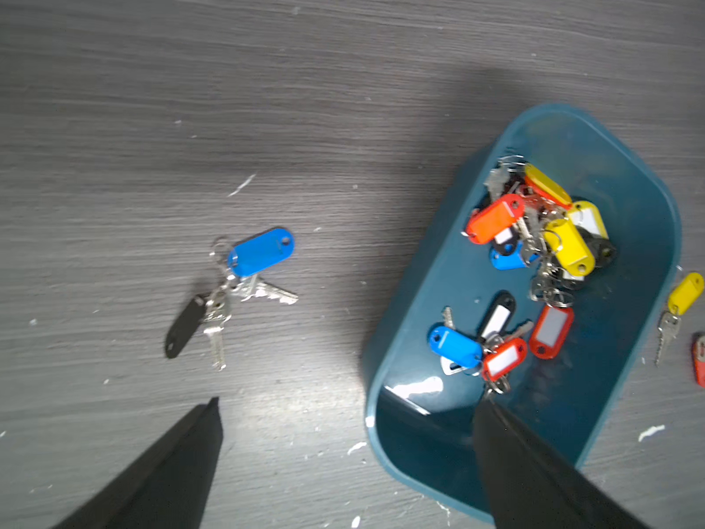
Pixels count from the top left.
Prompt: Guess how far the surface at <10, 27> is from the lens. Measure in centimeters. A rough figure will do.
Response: 17 centimeters or so.

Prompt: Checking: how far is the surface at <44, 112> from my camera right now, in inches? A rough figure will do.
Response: The surface at <44, 112> sits about 7 inches away.

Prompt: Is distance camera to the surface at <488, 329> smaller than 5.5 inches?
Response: no

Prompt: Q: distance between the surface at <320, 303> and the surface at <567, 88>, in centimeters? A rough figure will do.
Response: That's roughly 28 centimeters.

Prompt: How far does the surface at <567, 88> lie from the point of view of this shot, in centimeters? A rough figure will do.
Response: Around 26 centimeters.

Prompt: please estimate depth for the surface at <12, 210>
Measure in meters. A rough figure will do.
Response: Estimated at 0.18 meters.

